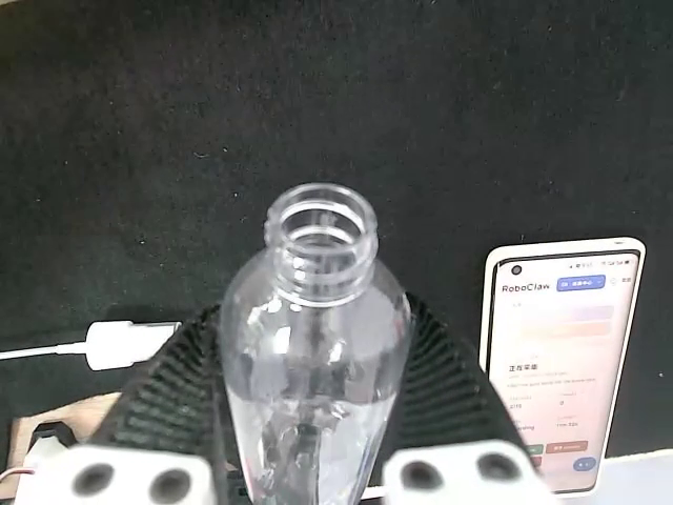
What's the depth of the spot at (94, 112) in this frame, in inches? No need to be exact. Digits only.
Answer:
8
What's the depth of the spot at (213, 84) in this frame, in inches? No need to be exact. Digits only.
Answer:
8
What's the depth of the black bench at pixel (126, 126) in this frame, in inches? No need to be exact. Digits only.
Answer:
8
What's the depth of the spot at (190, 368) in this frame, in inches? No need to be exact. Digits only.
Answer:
4
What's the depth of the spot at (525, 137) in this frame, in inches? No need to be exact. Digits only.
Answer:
9
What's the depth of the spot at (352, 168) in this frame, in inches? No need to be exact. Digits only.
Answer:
9
